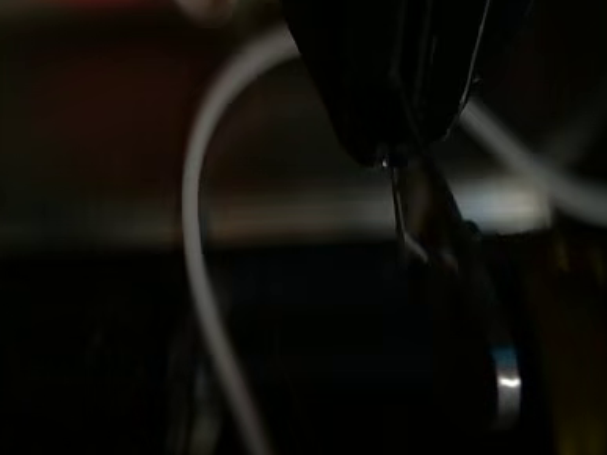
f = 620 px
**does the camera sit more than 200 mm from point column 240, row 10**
Yes

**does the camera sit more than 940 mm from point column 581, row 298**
No

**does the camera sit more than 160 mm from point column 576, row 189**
Yes

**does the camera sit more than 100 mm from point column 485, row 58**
No

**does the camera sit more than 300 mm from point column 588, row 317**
Yes

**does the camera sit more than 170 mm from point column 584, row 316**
Yes

